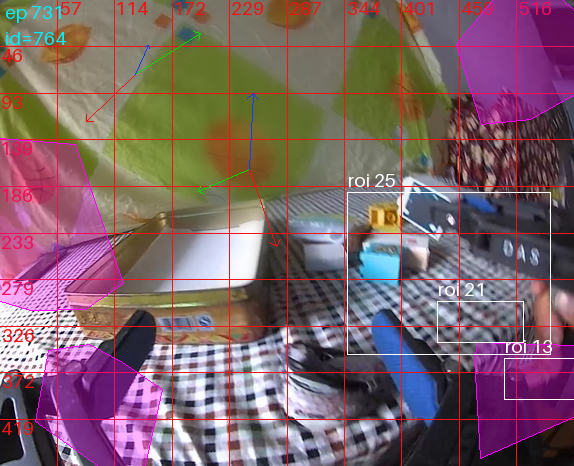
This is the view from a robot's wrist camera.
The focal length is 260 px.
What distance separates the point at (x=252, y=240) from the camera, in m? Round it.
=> 0.38
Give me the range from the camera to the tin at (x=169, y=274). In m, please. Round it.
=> 0.29
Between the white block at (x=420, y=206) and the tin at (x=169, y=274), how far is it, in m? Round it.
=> 0.28
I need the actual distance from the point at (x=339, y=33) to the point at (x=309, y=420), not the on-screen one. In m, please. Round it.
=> 0.79
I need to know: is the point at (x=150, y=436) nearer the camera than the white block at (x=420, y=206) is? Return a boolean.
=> true
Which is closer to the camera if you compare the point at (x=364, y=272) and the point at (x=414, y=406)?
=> point at (x=414, y=406)
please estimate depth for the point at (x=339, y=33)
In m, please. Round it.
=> 0.55
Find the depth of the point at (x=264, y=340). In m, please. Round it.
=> 0.19
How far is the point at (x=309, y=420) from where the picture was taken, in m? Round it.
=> 0.11
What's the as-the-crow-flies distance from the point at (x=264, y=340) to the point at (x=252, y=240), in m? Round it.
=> 0.21
